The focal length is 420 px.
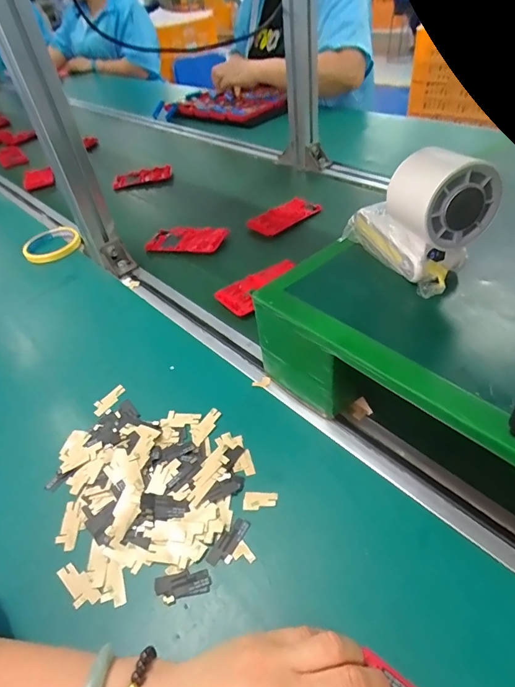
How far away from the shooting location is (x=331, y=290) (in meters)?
0.365

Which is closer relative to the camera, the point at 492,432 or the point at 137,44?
the point at 492,432

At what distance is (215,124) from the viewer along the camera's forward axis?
3.711 feet

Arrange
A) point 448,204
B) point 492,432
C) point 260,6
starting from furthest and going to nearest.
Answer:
point 260,6 → point 448,204 → point 492,432

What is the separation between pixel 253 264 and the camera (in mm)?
632

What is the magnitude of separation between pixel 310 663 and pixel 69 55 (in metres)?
2.126

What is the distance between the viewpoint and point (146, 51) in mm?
1720

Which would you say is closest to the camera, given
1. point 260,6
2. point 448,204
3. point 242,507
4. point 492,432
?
point 492,432

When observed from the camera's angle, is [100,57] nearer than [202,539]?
No

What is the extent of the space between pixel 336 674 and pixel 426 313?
0.261m

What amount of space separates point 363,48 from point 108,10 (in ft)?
4.001

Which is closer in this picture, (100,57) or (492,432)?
(492,432)

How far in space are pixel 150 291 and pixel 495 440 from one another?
1.526 ft

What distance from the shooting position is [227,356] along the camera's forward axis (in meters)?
0.473

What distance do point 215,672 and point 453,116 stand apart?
181.6cm

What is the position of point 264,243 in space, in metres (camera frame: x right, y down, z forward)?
(0.010, -0.151, 0.638)

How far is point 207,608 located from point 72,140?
52.2cm

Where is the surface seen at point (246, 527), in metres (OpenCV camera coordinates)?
(-0.008, 0.146, 0.327)

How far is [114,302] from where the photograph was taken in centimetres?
71.4

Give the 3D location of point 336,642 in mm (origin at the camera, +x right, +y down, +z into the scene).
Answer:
(44, 168, 230)

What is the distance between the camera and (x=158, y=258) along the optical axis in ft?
2.095

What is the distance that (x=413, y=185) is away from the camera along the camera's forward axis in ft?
1.078

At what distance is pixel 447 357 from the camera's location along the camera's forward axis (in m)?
0.339
